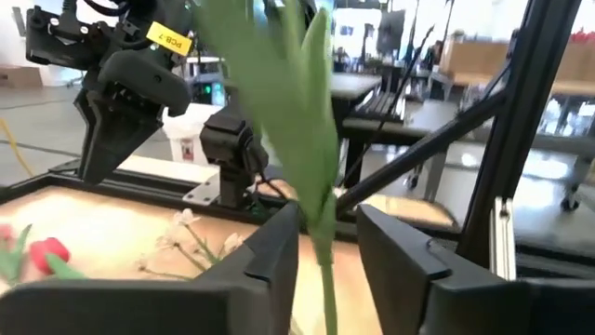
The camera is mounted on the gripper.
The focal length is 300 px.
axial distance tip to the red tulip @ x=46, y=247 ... 21.1 cm
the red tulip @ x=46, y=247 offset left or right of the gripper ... 31.9 cm to the left
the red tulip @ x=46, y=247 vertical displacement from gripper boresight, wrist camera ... 15.6 cm down
